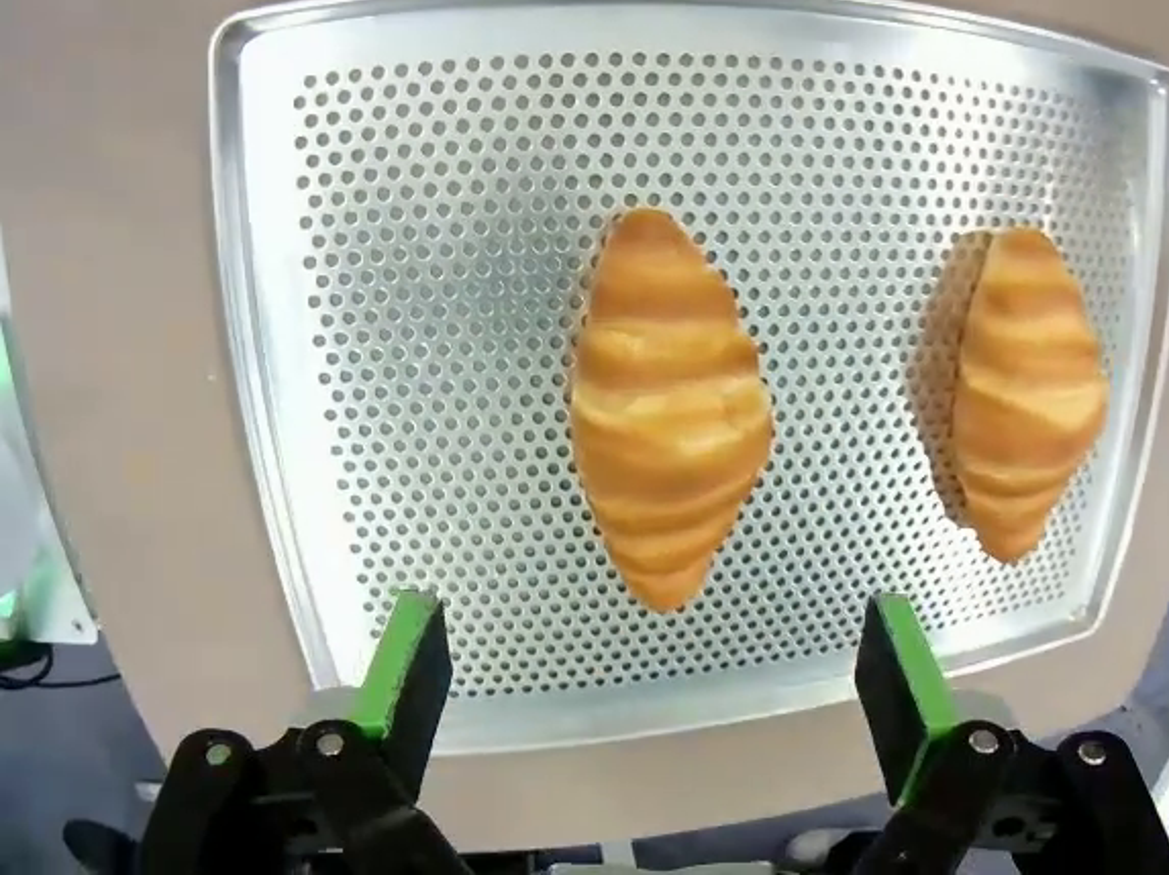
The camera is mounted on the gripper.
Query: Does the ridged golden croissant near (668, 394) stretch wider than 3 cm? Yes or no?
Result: yes
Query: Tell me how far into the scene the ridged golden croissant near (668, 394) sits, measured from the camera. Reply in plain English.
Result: 22.7 cm.
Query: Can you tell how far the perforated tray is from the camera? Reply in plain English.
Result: Close to 23.1 cm.
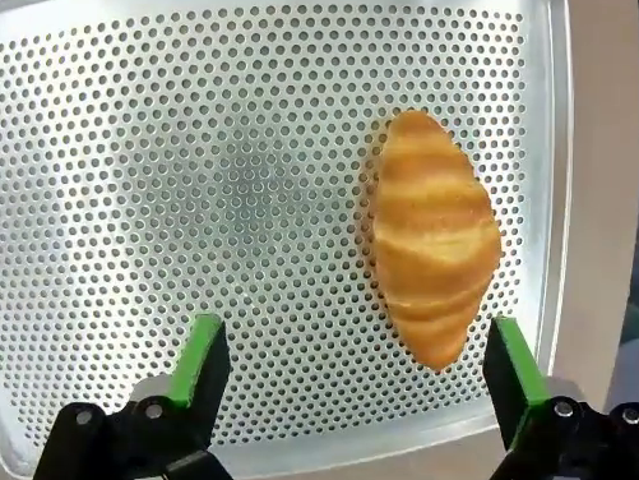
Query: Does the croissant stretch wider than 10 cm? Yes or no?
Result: no
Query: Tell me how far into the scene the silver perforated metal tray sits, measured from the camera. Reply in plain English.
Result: 22.1 cm.
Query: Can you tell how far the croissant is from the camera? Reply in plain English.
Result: Close to 21.3 cm.
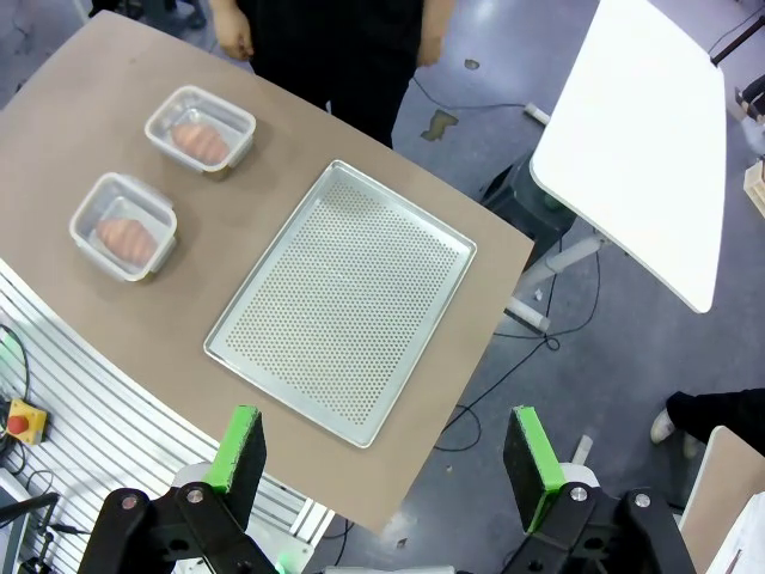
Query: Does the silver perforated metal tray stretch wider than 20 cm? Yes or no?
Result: yes
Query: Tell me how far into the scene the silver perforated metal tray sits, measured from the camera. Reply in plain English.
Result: 69.4 cm.
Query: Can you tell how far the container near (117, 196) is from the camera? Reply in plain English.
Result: Close to 65.9 cm.
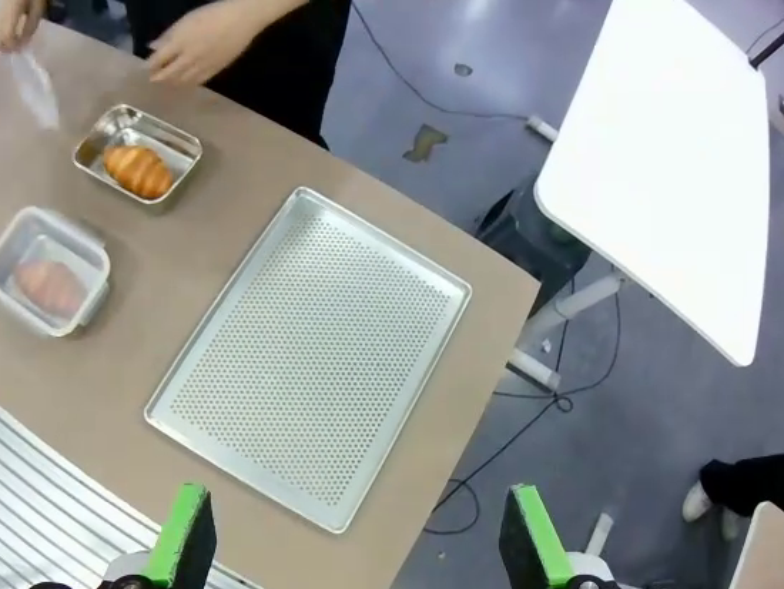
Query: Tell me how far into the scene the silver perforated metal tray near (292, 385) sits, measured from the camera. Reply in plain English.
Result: 68.8 cm.
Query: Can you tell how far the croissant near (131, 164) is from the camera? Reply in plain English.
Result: Close to 66.5 cm.
